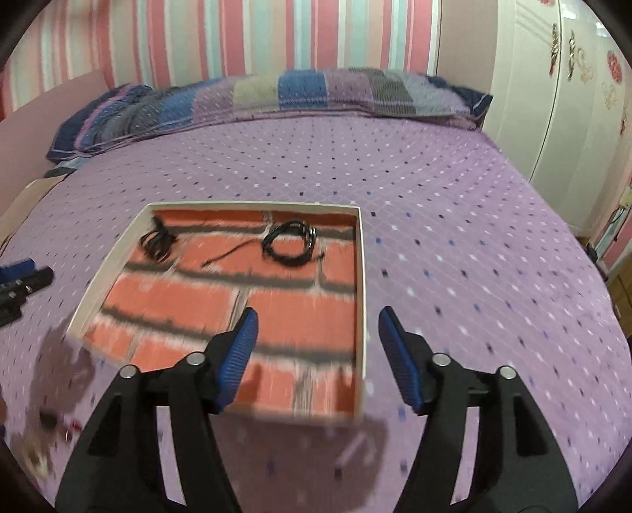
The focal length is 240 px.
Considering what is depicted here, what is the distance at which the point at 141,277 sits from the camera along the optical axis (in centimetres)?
26.2

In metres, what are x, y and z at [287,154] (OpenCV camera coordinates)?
(-0.061, -0.209, 0.497)

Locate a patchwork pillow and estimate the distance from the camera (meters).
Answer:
[277, 94], 0.701 meters

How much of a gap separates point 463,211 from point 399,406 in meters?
0.324

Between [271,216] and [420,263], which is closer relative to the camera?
[420,263]

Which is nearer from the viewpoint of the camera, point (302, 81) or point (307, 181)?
point (307, 181)

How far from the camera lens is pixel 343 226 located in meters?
0.317

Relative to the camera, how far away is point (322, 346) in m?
0.210

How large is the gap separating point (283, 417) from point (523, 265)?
1.201ft

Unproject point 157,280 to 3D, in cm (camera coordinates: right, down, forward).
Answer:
(-19.8, 3.6, 26.0)

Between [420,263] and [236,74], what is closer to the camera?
[420,263]

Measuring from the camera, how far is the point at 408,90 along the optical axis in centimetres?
75.0

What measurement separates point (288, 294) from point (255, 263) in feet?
0.195

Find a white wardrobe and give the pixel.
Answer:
(561, 99)

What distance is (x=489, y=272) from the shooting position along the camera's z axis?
25.8 centimetres

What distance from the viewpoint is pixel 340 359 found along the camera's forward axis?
201 mm

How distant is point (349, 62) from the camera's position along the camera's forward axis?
3.452ft

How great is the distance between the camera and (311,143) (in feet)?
1.798

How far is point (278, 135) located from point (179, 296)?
0.511 meters
